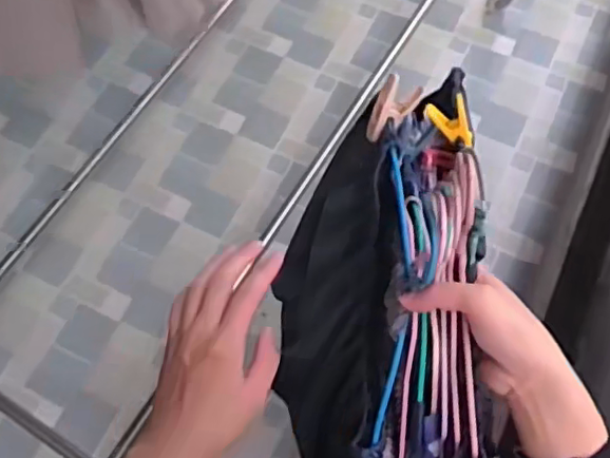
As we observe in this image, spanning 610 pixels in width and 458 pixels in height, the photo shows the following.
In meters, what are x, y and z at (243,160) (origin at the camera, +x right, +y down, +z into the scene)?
(-0.159, -0.175, 1.662)

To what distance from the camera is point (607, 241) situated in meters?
1.381

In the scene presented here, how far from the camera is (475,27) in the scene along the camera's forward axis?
6.008 ft

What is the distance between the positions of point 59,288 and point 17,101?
51.6cm

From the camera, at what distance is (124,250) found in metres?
1.558

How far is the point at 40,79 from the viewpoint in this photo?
159.6 centimetres

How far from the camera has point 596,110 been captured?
5.743 feet

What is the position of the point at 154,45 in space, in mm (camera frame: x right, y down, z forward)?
(-402, -489, 1724)

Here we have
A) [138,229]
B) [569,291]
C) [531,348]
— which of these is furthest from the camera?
[138,229]

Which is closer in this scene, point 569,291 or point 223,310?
point 223,310

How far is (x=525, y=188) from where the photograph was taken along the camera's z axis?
1.674 m

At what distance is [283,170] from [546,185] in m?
0.683

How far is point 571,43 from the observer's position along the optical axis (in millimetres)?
1821

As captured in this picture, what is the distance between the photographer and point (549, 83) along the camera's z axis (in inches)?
69.73

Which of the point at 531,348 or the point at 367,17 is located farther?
the point at 367,17

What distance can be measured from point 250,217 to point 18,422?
0.694 metres

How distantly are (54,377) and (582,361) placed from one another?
3.654 feet

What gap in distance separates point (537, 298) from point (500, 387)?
44.40 inches

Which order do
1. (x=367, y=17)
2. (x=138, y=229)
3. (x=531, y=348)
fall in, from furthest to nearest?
(x=367, y=17)
(x=138, y=229)
(x=531, y=348)

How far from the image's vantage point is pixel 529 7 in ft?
6.130

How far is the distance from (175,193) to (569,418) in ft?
4.339

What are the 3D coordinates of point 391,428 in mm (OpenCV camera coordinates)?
(65, 151, 488)

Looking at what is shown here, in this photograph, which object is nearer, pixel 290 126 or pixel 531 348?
pixel 531 348
